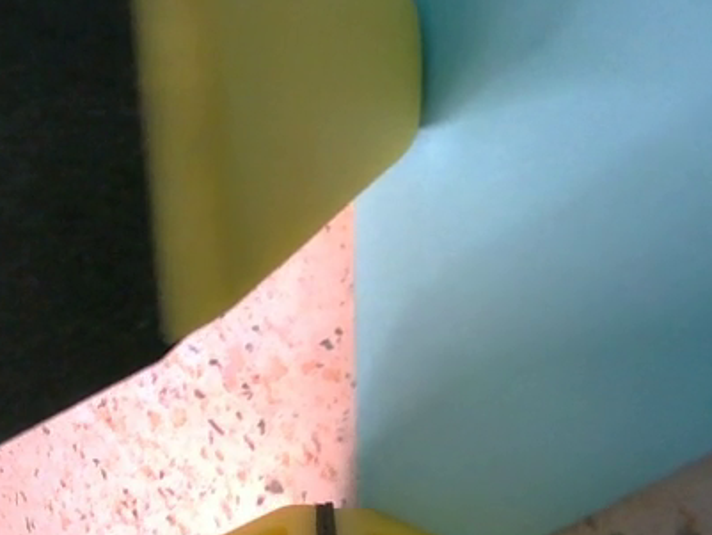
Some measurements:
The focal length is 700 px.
| point <508, 18> depth from viewpoint (cm) | 6.6 |
| point <84, 258>/point <203, 375> farther from lens | point <203, 375> |
| shallower of point <411, 519> and point <652, 475> | point <652, 475> |
